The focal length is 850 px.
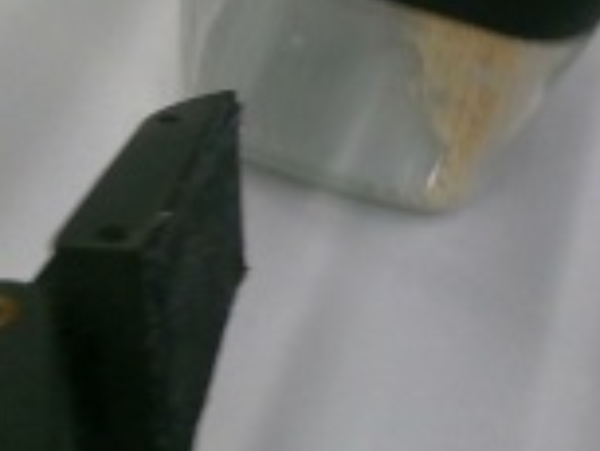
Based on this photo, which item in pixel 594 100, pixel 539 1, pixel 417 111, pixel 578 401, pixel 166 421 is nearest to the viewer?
pixel 166 421

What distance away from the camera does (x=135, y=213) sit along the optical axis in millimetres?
79

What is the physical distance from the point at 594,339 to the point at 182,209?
13.0 centimetres

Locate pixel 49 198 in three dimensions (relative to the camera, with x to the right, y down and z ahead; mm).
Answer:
(-51, -6, 179)

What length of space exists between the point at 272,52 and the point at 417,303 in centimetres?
6.4

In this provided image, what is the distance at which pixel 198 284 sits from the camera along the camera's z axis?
0.09 metres

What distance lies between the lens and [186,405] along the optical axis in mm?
85

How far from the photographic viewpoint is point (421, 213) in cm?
19.0

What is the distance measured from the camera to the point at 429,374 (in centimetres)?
17.6

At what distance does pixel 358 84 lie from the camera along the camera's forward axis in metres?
0.15

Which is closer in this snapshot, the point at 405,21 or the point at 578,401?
the point at 405,21

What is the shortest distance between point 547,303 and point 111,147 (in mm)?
100

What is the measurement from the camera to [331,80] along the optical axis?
6.00 inches

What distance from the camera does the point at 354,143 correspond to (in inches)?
6.67

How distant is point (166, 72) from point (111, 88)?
0.01 metres

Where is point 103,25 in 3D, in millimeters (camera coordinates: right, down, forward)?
(-45, -47, 199)

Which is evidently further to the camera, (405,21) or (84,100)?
(84,100)

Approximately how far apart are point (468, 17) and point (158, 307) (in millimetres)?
73

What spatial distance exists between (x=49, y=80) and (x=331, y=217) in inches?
2.71

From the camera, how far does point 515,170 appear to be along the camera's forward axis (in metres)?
0.20

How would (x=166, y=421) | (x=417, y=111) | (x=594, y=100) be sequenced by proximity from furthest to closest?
(x=594, y=100), (x=417, y=111), (x=166, y=421)

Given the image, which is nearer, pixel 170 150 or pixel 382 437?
pixel 170 150

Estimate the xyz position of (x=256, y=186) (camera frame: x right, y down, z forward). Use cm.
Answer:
(-0.9, -0.9, 18.7)
